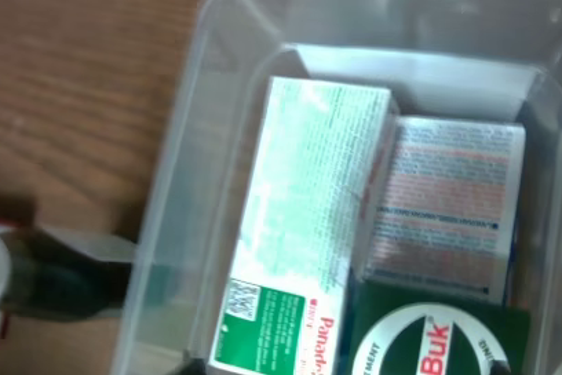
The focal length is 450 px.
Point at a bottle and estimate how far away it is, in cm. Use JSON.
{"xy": [28, 270], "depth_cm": 16.2}
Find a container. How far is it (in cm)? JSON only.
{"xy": [499, 54], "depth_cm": 14.9}
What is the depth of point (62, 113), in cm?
27.1
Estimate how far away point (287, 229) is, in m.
0.169
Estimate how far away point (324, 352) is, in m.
0.163
